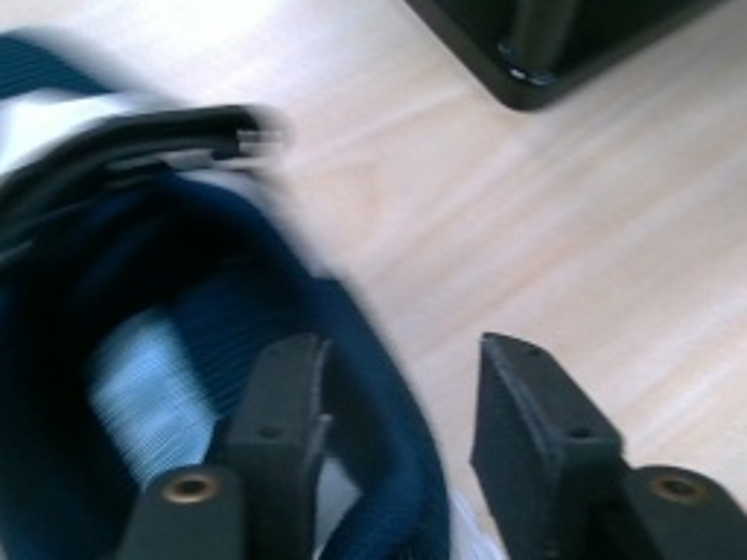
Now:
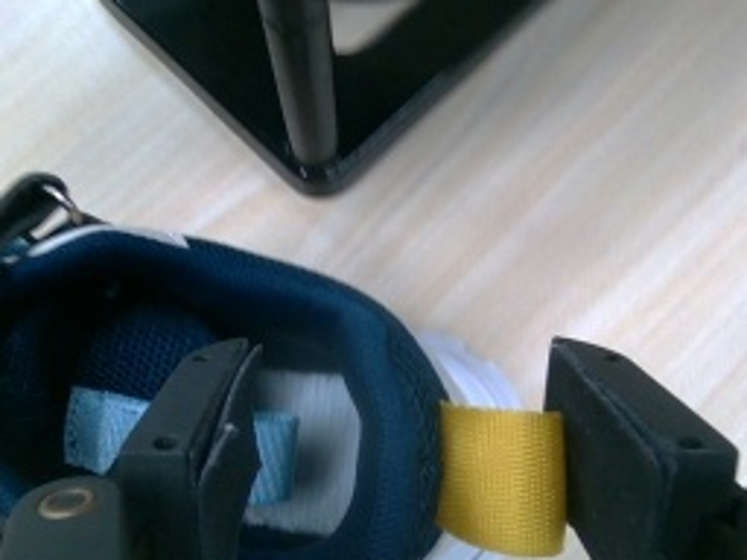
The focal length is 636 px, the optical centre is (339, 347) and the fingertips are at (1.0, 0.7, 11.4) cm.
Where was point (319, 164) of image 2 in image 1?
[533, 69]
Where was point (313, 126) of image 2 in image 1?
[540, 29]
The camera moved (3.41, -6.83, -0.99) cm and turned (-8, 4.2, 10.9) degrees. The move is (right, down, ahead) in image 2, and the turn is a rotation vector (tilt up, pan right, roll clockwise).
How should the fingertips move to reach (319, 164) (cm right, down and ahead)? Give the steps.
Match in image 1: (533, 69)
Lens distortion: small
Without the rotation = (533, 69) rotated by (8, -4.2, -10.9) degrees = (429, -68)
Shift in y = -68 − 164 = -232 px
Pixels from centre = -68 − 347 = -415 px
Depth = (focal length × move down − pixels from centre × move ahead) ÷ shift = (636 × (-6.83) − (-415) × (-0.99)) ÷ (-232) = (-4343.88 − 410.85) ÷ (-232) = -4754.73 ÷ (-232) = 20.5 cm
Right of the camera = (x − centre x) × depth ÷ focal length = (319 − 339) × 20.5 ÷ 636 = -0.6 cm
Down from the camera = (y − centre y) × depth ÷ focal length = (164 − 347) × 20.5 ÷ 636 = -5.9 cm
From the fingertips = (right, down, depth) − fingertips = (-0.6, -5.9, 20.5) − (1.0, 0.7, 11.4) = (-1.6, -6.6, 9.1) cm
If I closed now, would that point be between the fingertips? no
